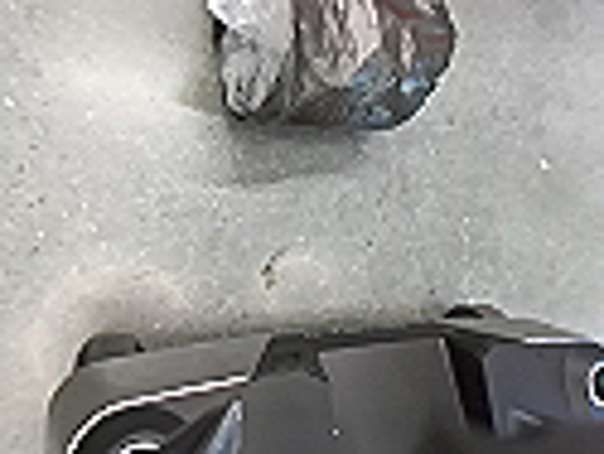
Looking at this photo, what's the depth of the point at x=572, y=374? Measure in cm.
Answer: 55.2 cm
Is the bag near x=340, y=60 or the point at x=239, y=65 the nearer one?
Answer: the bag near x=340, y=60
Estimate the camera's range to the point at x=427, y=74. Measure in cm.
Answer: 62.6 cm
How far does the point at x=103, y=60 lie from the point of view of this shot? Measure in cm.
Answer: 64.2 cm
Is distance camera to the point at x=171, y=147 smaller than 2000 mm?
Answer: yes
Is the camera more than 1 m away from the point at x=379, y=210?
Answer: no
